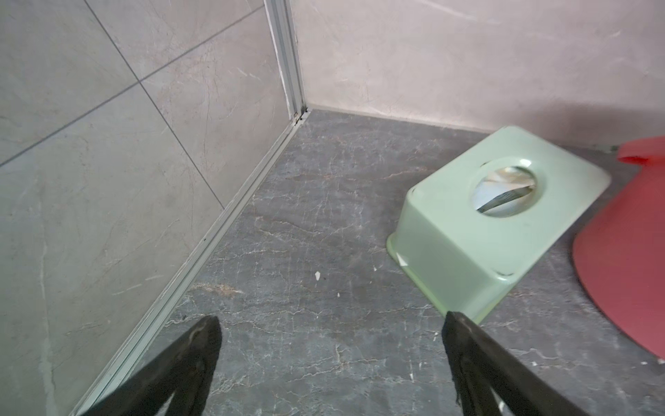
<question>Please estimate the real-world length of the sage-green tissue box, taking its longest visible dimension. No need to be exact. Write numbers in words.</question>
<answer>Two hundred two millimetres</answer>
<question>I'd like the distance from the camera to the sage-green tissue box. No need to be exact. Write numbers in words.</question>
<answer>Two hundred one millimetres</answer>
